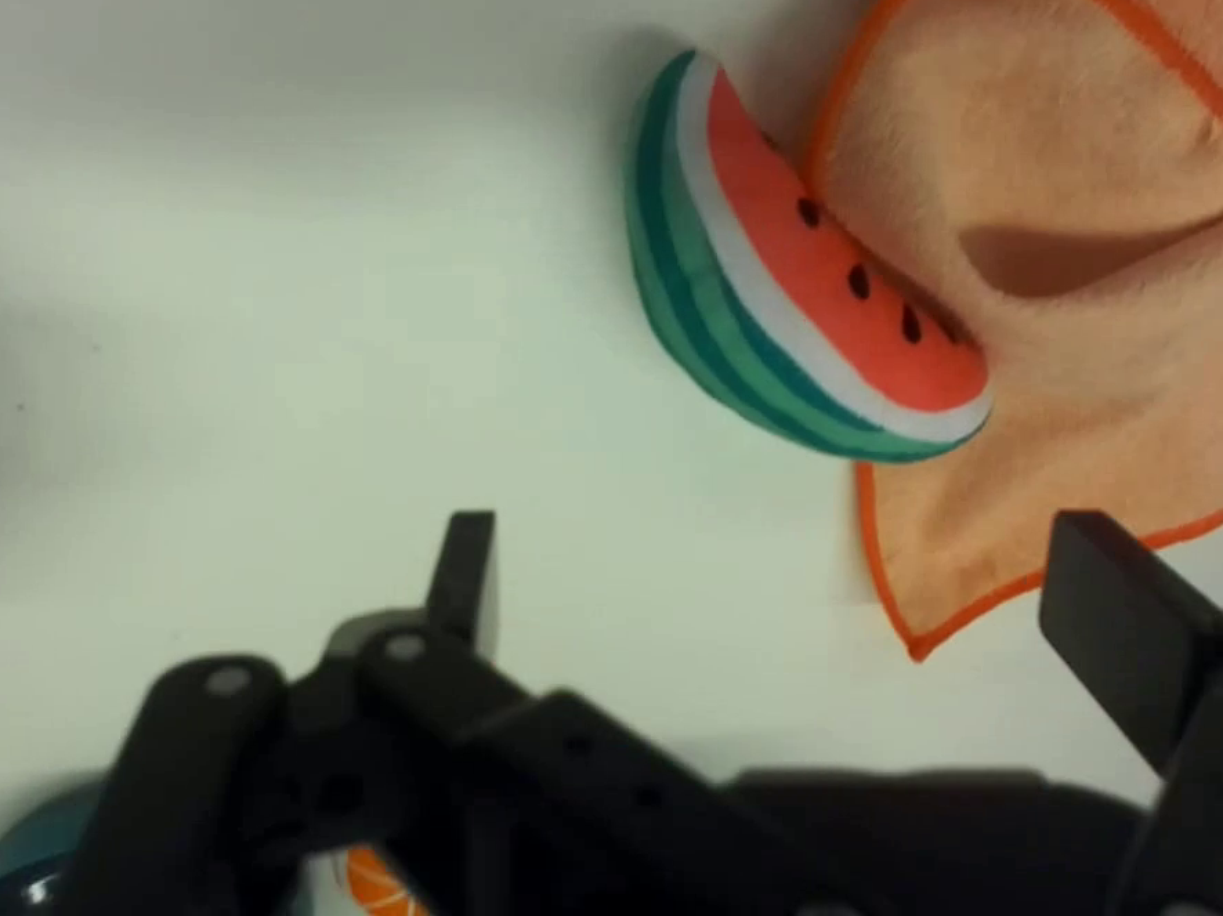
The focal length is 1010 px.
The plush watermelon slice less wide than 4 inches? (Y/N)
Y
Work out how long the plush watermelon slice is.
Roughly 4.2 inches.
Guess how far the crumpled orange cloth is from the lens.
11.2 inches or so.
